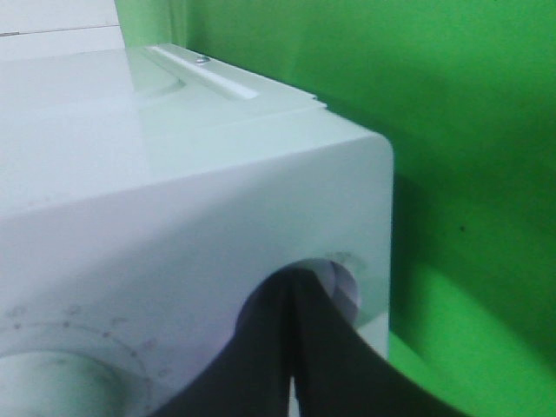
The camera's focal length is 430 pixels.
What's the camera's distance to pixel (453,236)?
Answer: 0.118m
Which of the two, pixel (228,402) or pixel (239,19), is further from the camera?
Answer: Pixel (239,19)
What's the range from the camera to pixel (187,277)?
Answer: 0.096m
